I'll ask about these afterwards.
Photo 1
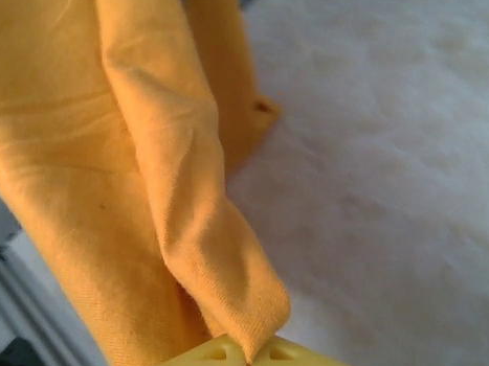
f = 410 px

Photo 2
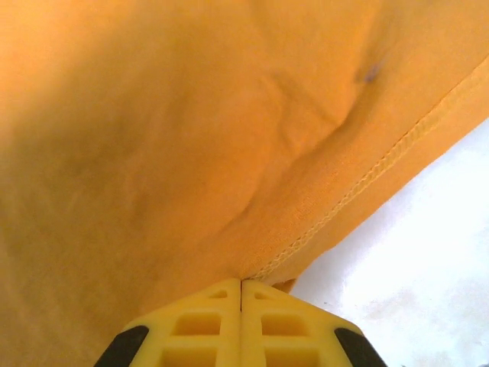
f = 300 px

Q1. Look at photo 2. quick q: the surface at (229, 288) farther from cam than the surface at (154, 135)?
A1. No

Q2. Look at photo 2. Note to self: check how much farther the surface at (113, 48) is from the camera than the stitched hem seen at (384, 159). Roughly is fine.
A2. Approximately 0.02m

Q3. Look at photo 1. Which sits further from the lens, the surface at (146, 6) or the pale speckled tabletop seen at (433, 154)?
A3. The pale speckled tabletop seen at (433, 154)

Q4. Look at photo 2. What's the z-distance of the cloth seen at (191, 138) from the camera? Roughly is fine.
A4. Approximately 0.12m

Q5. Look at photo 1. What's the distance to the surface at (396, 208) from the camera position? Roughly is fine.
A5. Approximately 0.37m

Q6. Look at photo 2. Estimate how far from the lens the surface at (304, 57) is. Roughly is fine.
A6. Approximately 0.11m

